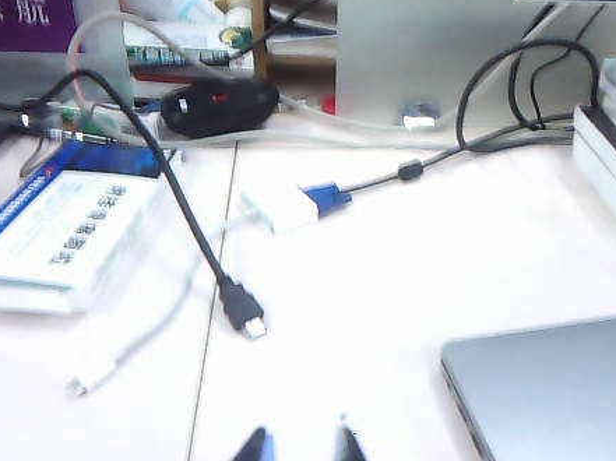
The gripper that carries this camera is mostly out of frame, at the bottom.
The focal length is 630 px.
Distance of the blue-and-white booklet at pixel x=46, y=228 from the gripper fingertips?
383 mm
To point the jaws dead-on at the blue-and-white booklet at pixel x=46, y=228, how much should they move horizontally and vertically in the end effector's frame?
left by 204 mm and down by 143 mm
